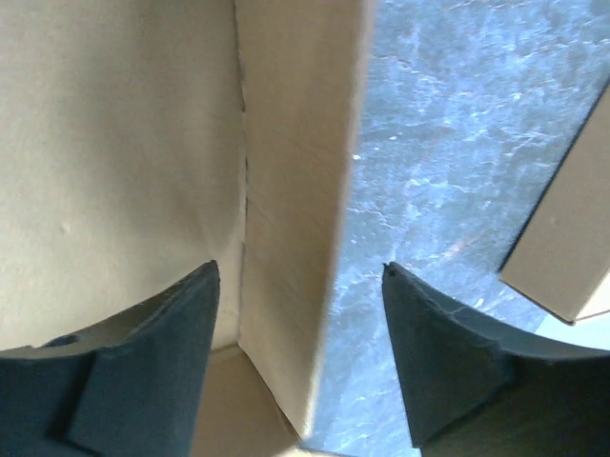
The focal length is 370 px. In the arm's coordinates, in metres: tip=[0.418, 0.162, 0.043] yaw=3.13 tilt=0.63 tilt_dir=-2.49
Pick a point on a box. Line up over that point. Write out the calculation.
Box: pixel (181, 132)
Spot straight below the gripper: (268, 238)
Error right in the picture ≈ -0.032 m
Error up in the picture ≈ 0.054 m
Picture right, in the arm's axes = (cos(yaw), sin(yaw)) = (cos(3.13), sin(3.13)) = (-1.000, 0.012)
Picture up, in the arm's axes = (-sin(yaw), cos(yaw)) = (-0.012, -1.000)
Move = error right * picture right + error up * picture up = -0.032 * (-1.000, 0.012) + 0.054 * (-0.012, -1.000) = (0.031, -0.054) m
Goal = tip + move = (0.418, 0.162) + (0.031, -0.054) = (0.449, 0.108) m
Length of the move = sqrt(0.031^2 + (-0.054)^2) = 0.062 m
Lined up before moving (within 0.02 m)? 0.062 >= 0.02, so no
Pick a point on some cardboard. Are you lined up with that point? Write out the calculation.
Cardboard: pixel (558, 266)
Spot straight below the gripper: (268, 238)
Error right in the picture ≈ 0.219 m
Error up in the picture ≈ -0.070 m
Picture right, in the arm's axes = (cos(yaw), sin(yaw)) = (cos(3.13), sin(3.13)) = (-1.000, 0.012)
Picture up, in the arm's axes = (-sin(yaw), cos(yaw)) = (-0.012, -1.000)
Move = error right * picture right + error up * picture up = 0.219 * (-1.000, 0.012) + (-0.070) * (-0.012, -1.000) = (-0.218, 0.073) m
Goal = tip + move = (0.418, 0.162) + (-0.218, 0.073) = (0.200, 0.235) m
Length of the move = sqrt((-0.218)^2 + 0.073^2) = 0.230 m
Lined up (within 0.02 m)? 0.230 >= 0.02, so no
